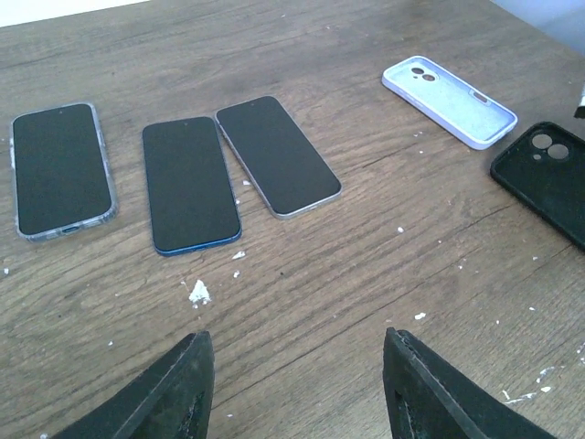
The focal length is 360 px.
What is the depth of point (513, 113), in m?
0.403
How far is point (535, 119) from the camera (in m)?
0.419
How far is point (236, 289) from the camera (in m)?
0.272
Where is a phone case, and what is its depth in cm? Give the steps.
Position in the image: (472, 116)
Edge pixels: (393, 66), (502, 136)
Apparent size = √((502 − 393)² + (136 − 66)²) = 130 px
Physical size ≈ 15.5 cm
Depth = focal length × physical size ÷ apparent size = 360 × 15.5 ÷ 130 = 42.9 cm
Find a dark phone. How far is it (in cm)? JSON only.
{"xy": [285, 168], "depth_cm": 33.5}
